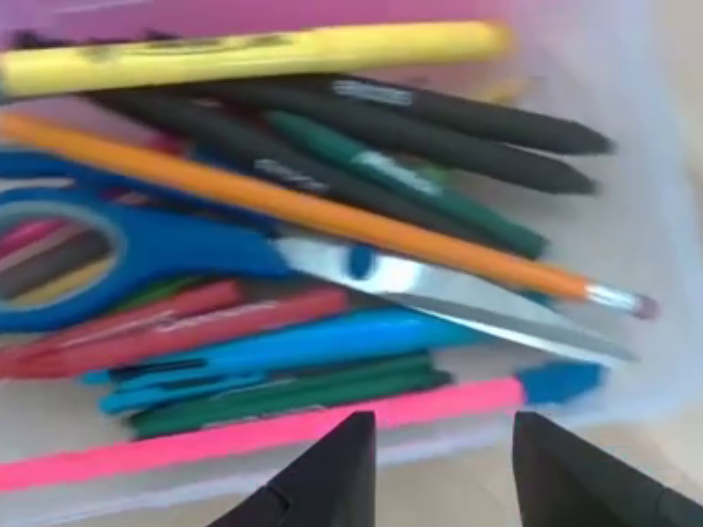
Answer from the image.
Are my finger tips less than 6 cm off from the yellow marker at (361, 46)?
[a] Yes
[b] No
[b] No
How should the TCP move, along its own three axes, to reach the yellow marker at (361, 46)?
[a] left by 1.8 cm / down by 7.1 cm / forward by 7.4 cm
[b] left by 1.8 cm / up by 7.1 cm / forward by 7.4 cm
[b] left by 1.8 cm / up by 7.1 cm / forward by 7.4 cm
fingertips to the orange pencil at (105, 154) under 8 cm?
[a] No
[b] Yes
[a] No
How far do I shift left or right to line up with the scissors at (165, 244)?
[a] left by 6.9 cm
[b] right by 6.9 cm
[a] left by 6.9 cm
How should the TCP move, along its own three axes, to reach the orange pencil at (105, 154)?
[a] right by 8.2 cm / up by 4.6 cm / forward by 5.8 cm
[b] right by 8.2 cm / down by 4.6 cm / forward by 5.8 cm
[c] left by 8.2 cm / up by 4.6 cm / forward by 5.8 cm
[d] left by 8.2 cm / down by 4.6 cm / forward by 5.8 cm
[c] left by 8.2 cm / up by 4.6 cm / forward by 5.8 cm
